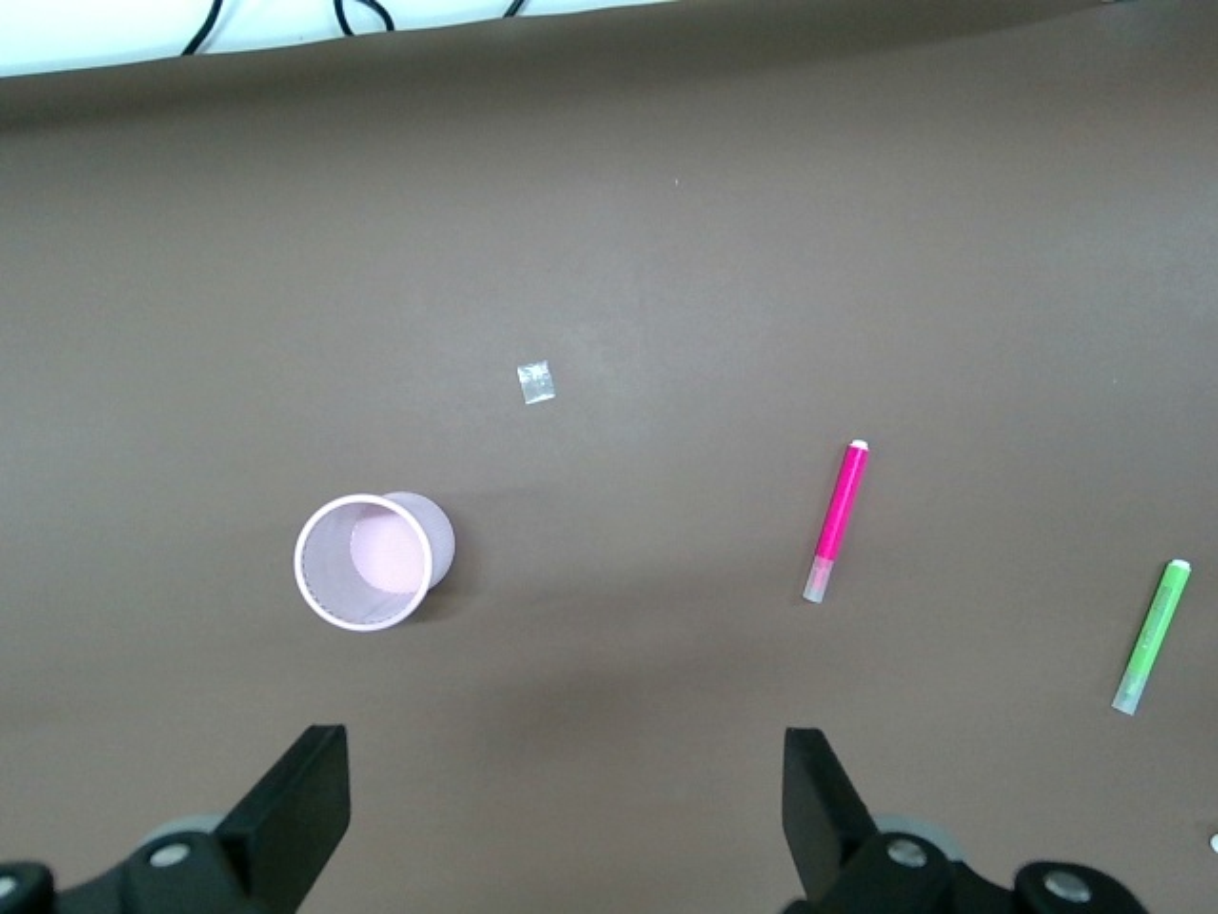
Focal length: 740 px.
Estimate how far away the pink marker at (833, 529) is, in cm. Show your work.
Actual span: about 13.3 cm
Opposite edges: (811, 602), (861, 440)
Span in the image = sqrt((861 - 811)^2 + (602 - 440)^2) = 170 px
Distance = focal length * actual span / span in the image = 740 * 13.3 / 170 = 57.9 cm
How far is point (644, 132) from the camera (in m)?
0.56
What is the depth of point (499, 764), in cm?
58.2
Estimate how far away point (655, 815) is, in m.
0.59
